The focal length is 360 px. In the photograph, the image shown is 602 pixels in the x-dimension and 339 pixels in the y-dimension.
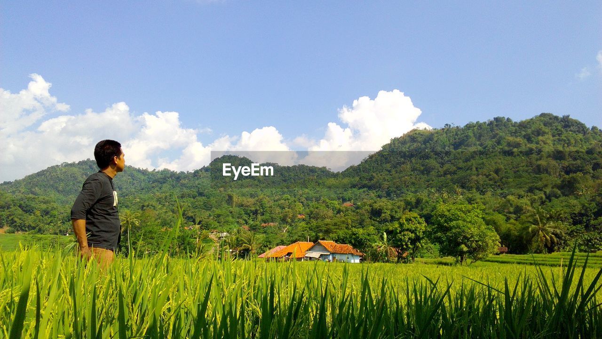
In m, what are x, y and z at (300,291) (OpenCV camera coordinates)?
(0.00, 0.68, 2.00)

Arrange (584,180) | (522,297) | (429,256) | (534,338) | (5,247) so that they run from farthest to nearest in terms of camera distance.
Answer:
(584,180), (429,256), (5,247), (522,297), (534,338)

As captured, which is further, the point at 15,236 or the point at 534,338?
the point at 15,236

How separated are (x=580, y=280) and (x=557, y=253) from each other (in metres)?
44.0

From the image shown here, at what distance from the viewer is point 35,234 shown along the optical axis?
267cm

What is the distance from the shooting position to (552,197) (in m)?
67.8

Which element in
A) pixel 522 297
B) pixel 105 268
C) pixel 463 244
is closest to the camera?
pixel 522 297

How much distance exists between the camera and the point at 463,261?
30.9 m

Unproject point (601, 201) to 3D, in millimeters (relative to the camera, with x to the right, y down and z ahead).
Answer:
(44826, 4802, 53531)

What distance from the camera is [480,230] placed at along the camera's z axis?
30203mm

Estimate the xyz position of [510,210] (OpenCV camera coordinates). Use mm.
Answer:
(37199, 7290, 63625)

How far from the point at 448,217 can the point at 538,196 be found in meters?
47.8

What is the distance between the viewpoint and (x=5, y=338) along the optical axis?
2.86 feet

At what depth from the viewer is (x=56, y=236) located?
2.30 meters

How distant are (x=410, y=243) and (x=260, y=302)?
136 ft

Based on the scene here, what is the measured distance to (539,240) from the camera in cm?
4278

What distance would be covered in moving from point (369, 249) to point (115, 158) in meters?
2.39

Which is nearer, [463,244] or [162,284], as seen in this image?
[162,284]

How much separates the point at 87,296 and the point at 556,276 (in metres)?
12.5

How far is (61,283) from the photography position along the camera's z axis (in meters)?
1.40

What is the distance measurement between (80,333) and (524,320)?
151 cm

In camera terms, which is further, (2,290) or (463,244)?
(463,244)

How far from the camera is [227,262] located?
2033 millimetres
